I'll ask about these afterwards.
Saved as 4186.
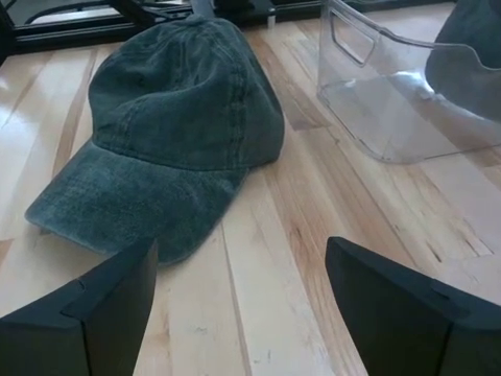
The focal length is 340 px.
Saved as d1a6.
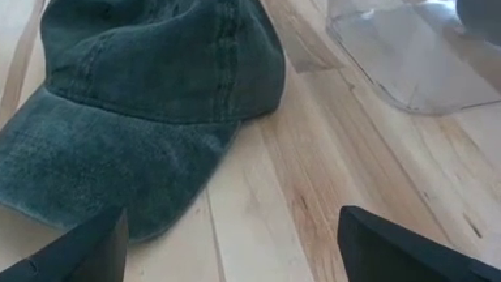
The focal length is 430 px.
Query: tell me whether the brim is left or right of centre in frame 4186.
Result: Left.
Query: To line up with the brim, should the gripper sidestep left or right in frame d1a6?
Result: Left.
